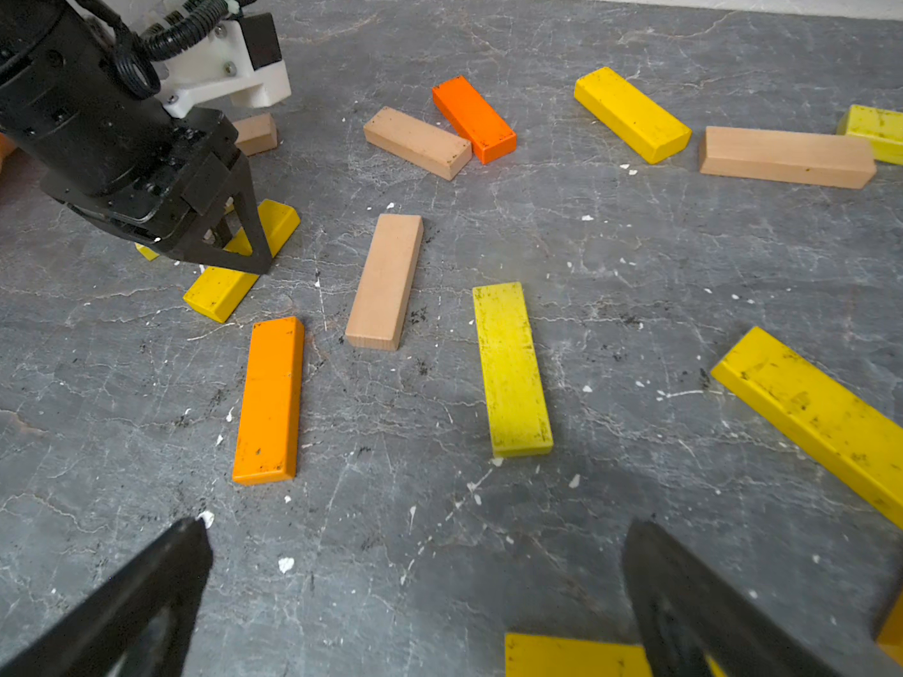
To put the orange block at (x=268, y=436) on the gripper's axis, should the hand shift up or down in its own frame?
Down
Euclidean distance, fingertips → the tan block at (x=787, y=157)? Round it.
About 32 cm
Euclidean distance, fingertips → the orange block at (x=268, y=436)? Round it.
About 16 cm
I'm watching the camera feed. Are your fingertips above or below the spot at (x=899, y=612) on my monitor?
Above
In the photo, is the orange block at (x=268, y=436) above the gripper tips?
Yes
